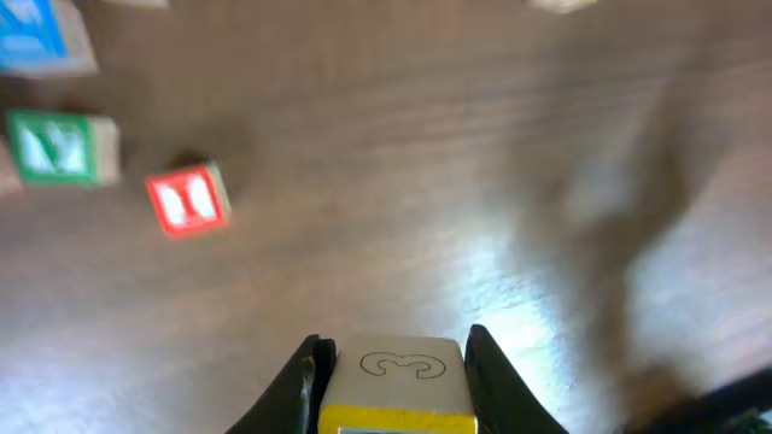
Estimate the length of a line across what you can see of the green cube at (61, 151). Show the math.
True size ≈ 3.3 cm
Edge pixels: (61, 184), (63, 113)
Size in pixels = sqrt((63 - 61)^2 + (184 - 113)^2) = 71 px
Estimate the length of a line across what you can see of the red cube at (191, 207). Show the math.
True size ≈ 3.4 cm
Edge pixels: (180, 169), (199, 233)
Size in pixels = sqrt((199 - 180)^2 + (233 - 169)^2) = 67 px
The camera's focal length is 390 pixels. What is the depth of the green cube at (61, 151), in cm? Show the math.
Depth = focal length * true size / size in pixels = 390 * 3.3 / 71 = 18.1 cm
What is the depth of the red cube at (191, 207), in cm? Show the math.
Depth = focal length * true size / size in pixels = 390 * 3.4 / 67 = 19.8 cm
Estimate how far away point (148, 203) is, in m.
0.221
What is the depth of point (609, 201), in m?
0.305
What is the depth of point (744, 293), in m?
0.371
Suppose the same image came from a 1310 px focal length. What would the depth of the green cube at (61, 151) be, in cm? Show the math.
Depth = focal length * true size / size in pixels = 1310 * 3.3 / 71 = 60.9 cm
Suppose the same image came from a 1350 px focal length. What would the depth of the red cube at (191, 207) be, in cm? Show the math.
Depth = focal length * true size / size in pixels = 1350 * 3.4 / 67 = 68.5 cm
